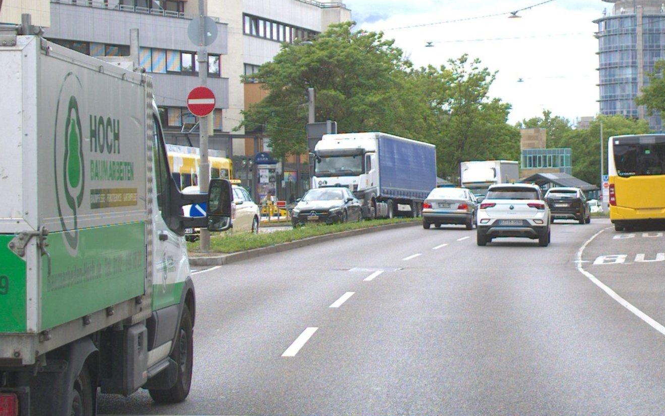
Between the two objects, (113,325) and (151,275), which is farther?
(151,275)

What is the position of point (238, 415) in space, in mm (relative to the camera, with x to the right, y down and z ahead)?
(-612, 1337, 11264)

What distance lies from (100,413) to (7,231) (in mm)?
2813

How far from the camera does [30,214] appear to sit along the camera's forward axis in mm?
6782

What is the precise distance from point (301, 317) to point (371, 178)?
5663 cm

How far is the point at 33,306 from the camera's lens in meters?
6.83

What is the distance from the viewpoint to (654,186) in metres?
54.5

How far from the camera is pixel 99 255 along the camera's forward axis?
8.07 metres

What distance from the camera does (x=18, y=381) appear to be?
714 cm

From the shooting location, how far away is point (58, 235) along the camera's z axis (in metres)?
7.25

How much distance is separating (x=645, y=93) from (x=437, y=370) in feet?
199

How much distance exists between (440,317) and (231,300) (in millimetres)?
3410

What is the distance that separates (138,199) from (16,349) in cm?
321

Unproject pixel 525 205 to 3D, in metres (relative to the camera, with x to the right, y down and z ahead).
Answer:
(4.68, -0.06, 41.94)

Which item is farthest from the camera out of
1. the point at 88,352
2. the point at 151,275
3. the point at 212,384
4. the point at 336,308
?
the point at 336,308

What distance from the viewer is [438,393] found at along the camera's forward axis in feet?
41.6

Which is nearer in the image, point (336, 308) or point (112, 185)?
point (112, 185)

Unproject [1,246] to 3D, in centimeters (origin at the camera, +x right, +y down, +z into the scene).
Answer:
(-120, 14, 633)

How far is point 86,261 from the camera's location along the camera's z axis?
25.6ft

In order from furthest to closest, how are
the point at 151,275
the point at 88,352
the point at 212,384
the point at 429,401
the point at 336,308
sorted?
the point at 336,308 → the point at 212,384 → the point at 429,401 → the point at 151,275 → the point at 88,352

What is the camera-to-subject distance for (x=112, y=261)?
838 cm

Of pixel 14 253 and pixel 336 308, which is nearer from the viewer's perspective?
pixel 14 253

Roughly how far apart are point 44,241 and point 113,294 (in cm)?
145
